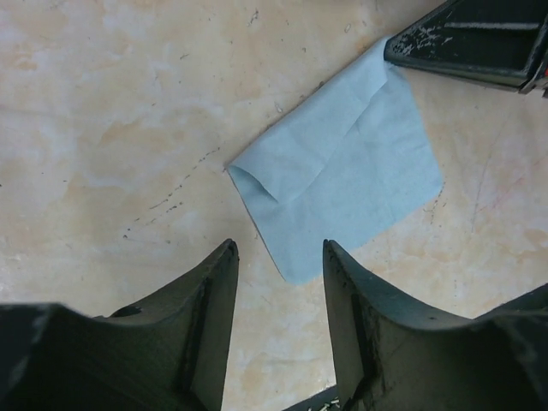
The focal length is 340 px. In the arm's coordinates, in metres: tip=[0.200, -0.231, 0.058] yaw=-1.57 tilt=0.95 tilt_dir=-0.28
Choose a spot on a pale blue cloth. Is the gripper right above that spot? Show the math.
Pale blue cloth: at (347, 164)
Going straight down, the gripper lands at: (252, 241)
Gap right in the picture ~ 0.061 m
Gap up in the picture ~ 0.047 m
Picture right, in the arm's axes = (cos(yaw), sin(yaw)) = (cos(-1.57), sin(-1.57)) = (0.001, -1.000)
Picture up, in the arm's axes = (-sin(yaw), cos(yaw)) = (1.000, 0.001)
Move = gap right * picture right + gap up * picture up = 0.061 * (0.001, -1.000) + 0.047 * (1.000, 0.001) = (0.047, -0.061) m
New position = tip + move = (0.200, -0.231) + (0.047, -0.061) = (0.247, -0.292) m
Distance to move = sqrt(0.047**2 + (-0.061)**2) = 0.077 m
Lined up (within 0.02 m)? 0.077 >= 0.02, so no
